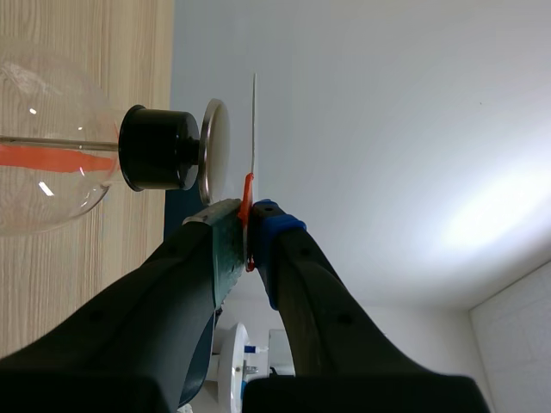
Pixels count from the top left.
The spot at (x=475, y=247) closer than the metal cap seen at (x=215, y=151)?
No

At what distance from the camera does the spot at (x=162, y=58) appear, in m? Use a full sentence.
The z-distance from the camera to the spot at (x=162, y=58) is 0.497 m.

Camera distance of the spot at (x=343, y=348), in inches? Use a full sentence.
In camera coordinates, the spot at (x=343, y=348) has a depth of 2.4 in.

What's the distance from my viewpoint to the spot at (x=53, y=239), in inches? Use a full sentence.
The estimated depth of the spot at (x=53, y=239) from the camera is 10.8 in.

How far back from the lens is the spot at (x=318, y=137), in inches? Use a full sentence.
The distance between the lens and the spot at (x=318, y=137) is 47.4 in.

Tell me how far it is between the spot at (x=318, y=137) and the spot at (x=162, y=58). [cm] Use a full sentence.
distance from the spot at (x=318, y=137) to the spot at (x=162, y=58) is roughly 77.3 cm

